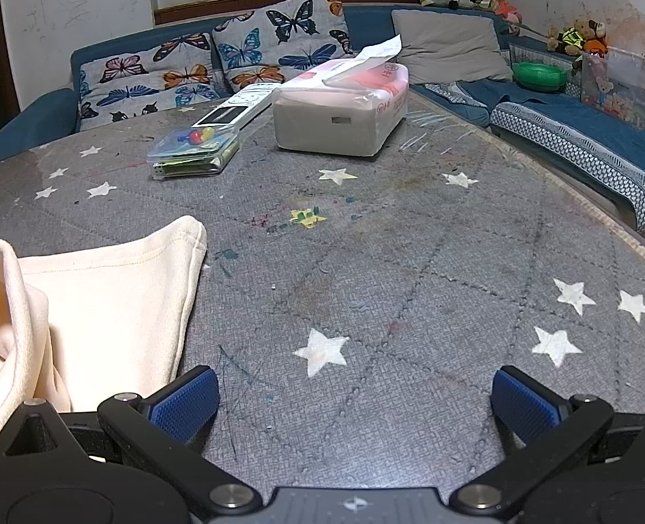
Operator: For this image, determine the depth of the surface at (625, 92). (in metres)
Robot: 1.304 m
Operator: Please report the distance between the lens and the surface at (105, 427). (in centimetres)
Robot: 7.7 cm
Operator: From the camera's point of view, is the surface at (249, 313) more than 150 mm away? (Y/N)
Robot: Y
